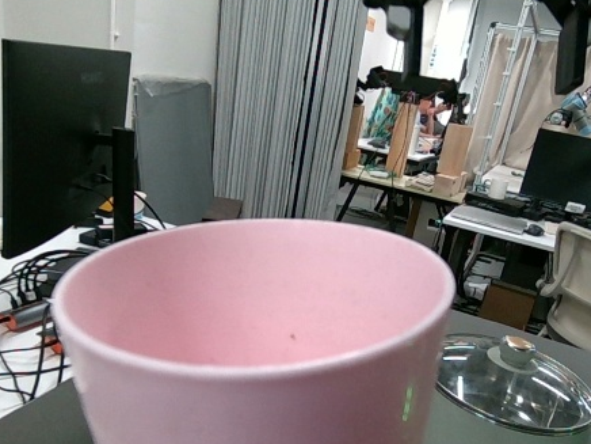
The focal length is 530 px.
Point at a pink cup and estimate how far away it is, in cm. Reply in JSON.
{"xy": [233, 379], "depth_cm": 6.9}
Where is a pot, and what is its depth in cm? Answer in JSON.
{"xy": [514, 413], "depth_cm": 62.9}
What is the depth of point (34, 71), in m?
0.760
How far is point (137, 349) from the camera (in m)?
0.114
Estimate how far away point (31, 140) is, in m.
0.787
